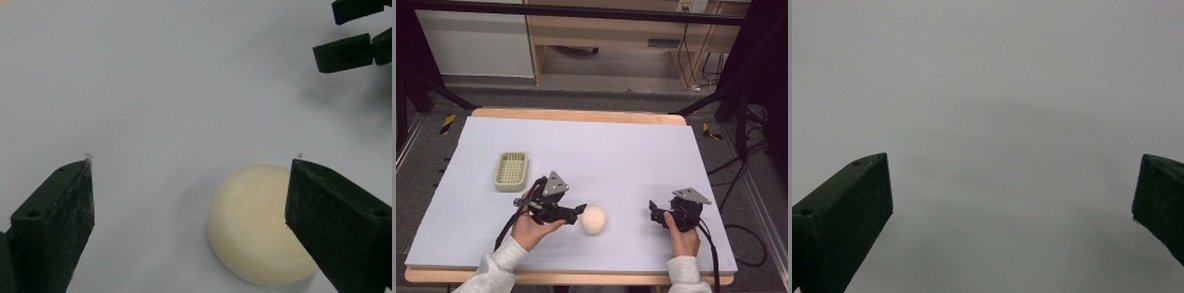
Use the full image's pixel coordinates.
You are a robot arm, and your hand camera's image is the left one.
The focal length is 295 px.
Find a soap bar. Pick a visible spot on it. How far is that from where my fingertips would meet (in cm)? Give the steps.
Where the fingertips would meet: at (184, 181), depth ≈ 11.4 cm
Soap bar: at (259, 226), depth ≈ 15.2 cm
Ahead = object depth - fingertip depth = 15.2 - 11.4 = 3.8 cm
Right of the fingertips ≈ 4.2 cm
Down from the fingertips ≈ 2.6 cm
Straight-line distance = sqrt(ahead^2 + right^2 + down^2) = sqrt(3.8^2 + 4.2^2 + 2.6^2) = 6.2 cm
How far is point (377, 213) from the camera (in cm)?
6.8
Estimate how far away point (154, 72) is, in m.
0.28
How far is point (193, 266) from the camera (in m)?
0.17
